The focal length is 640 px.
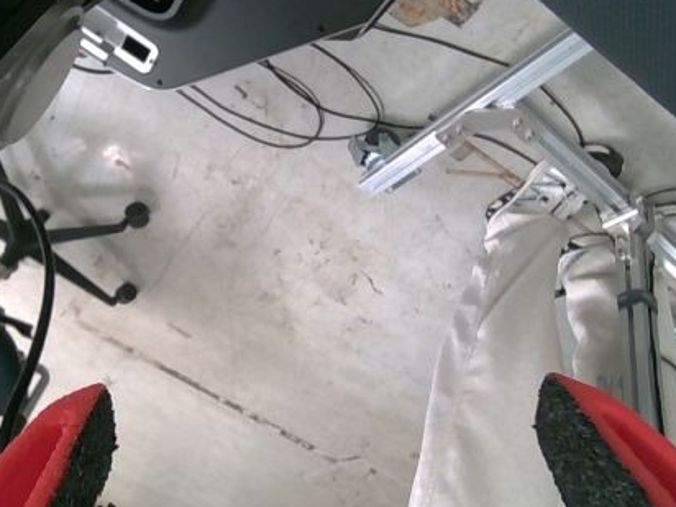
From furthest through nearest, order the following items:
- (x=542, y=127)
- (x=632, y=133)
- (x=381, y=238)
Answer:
1. (x=381, y=238)
2. (x=632, y=133)
3. (x=542, y=127)

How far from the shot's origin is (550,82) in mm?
1160

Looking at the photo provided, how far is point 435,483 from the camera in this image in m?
0.756

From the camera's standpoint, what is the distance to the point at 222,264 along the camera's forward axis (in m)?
1.854

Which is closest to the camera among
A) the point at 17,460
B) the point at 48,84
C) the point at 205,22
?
the point at 17,460

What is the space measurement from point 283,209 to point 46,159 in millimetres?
703

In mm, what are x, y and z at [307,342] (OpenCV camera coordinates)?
(-101, 286, 2056)

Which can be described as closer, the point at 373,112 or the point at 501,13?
the point at 501,13

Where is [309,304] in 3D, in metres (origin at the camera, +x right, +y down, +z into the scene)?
(-0.088, 0.151, 1.890)

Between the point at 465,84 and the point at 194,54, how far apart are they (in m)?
0.562

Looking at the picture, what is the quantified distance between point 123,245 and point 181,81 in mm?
1116

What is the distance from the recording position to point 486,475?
0.741 meters

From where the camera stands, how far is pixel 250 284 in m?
1.898

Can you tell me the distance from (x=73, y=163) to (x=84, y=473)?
5.827 feet

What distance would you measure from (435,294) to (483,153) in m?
0.491

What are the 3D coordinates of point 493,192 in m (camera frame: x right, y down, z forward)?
(0.330, -0.131, 1.405)

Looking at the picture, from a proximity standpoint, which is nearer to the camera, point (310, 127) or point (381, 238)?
point (310, 127)

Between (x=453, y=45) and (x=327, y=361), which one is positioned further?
(x=327, y=361)

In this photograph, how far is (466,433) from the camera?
0.781m

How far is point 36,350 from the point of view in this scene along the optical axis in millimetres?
311

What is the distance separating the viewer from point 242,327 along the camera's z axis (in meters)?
2.094

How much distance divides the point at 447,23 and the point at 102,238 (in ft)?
4.161

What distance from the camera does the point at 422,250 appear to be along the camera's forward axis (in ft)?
5.225
